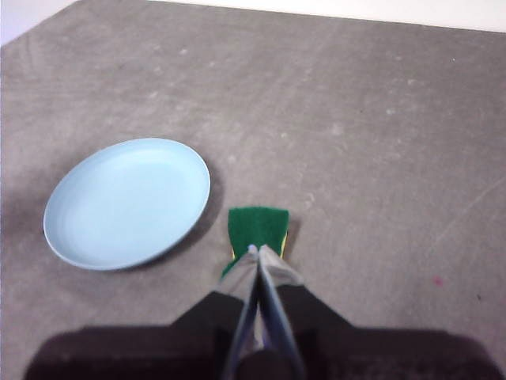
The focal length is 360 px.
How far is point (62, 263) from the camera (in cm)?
40.9
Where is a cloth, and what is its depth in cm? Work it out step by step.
Pixel: (258, 227)
Edges: (230, 241), (285, 247)
Size in pixels = sqrt((285 - 230)^2 + (247 - 241)^2) = 55 px
True size: about 5.9 cm
Distance from the camera = focal length * true size / size in pixels = 360 * 5.9 / 55 = 38.6 cm
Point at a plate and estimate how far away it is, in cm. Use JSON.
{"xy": [126, 202], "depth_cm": 45.0}
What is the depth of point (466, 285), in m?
0.347
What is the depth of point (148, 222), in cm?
42.7
